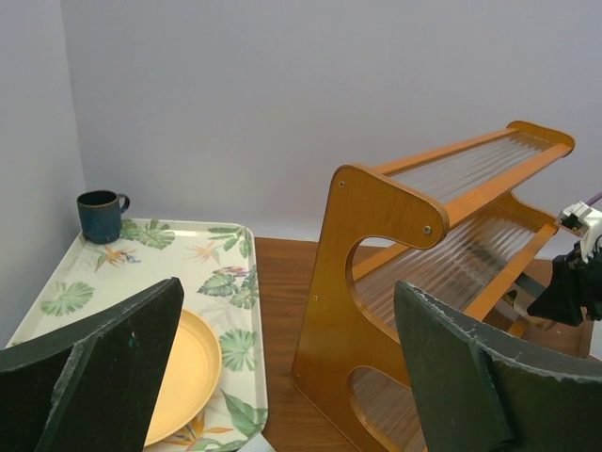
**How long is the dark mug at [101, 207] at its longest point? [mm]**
Maybe 93 millimetres.

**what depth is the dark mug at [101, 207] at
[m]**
0.604 metres, roughly.

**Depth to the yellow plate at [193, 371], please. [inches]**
Maybe 17.8 inches.

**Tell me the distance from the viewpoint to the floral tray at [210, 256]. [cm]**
Maybe 66.3 centimetres.

